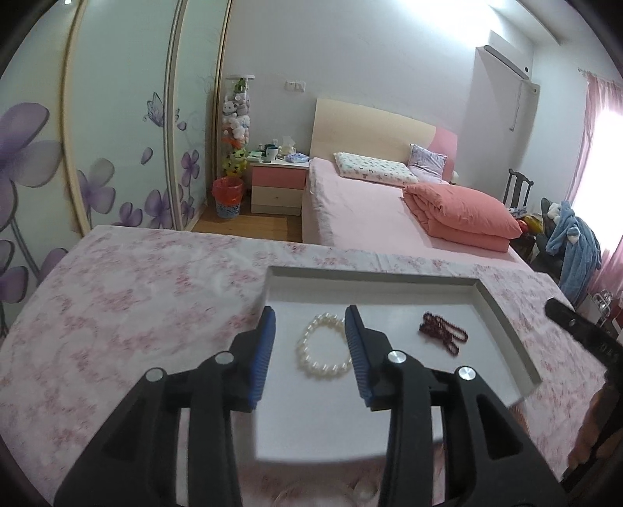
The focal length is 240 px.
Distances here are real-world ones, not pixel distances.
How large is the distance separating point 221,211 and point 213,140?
67.0 cm

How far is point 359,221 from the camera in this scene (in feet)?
3.864

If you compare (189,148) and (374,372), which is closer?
(374,372)

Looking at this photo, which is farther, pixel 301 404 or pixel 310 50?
pixel 310 50

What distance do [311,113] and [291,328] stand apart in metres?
2.077

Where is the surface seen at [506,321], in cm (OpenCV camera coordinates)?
(27.7, 9.5, 24.3)

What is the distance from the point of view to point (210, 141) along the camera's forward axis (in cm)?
180.8

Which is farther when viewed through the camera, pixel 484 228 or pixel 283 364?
pixel 484 228

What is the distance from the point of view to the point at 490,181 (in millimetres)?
2224

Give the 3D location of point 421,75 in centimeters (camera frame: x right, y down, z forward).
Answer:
(104.4, -169.0, 161.0)

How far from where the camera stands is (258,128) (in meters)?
1.899

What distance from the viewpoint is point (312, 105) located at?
1809 millimetres

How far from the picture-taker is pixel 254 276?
306 mm

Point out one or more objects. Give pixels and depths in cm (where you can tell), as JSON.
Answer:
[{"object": "pink bed", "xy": [370, 210], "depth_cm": 131.0}, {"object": "nightstand", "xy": [278, 185], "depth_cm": 187.1}, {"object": "red-lined bin", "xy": [228, 197], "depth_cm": 179.0}, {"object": "folded coral quilt", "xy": [460, 214], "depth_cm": 106.5}, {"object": "pearl bracelet", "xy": [321, 347]}, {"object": "flower-printed wardrobe", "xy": [117, 128]}]

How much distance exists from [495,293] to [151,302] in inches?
21.43

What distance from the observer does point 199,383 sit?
0.061 m

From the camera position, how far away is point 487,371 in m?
0.210

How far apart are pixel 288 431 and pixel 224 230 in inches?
68.57
